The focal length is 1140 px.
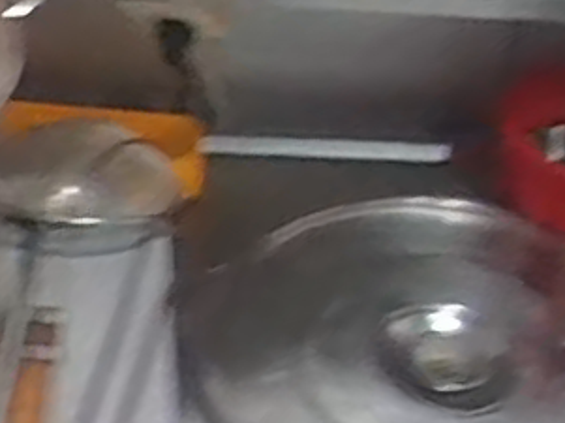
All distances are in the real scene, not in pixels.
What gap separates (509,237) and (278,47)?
10.75 inches

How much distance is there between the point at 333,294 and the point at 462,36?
24.1cm

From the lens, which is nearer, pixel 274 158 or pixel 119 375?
pixel 119 375

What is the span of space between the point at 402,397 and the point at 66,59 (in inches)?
17.54

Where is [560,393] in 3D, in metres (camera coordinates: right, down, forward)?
(0.225, 0.148, 0.936)

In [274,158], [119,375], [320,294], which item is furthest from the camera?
[274,158]

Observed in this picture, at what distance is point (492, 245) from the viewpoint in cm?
103.6

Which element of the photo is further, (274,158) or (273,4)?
(274,158)

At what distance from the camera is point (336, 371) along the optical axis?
923mm

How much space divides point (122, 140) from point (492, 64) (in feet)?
1.102

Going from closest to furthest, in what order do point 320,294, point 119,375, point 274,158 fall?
point 119,375, point 320,294, point 274,158

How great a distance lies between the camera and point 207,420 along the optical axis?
34.10 inches

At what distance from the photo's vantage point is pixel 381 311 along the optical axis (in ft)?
3.192

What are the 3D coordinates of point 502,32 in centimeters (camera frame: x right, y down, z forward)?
(18.1, -14.7, 96.7)

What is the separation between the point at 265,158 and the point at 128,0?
24.7 cm

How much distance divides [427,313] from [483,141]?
234mm

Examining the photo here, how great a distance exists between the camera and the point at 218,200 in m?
1.157

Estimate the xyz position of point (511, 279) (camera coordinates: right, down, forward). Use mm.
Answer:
(196, 58, 992)

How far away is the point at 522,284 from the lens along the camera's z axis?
0.985m

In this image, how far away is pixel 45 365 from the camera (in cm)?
83.4

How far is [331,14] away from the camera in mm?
944

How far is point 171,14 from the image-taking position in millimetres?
974
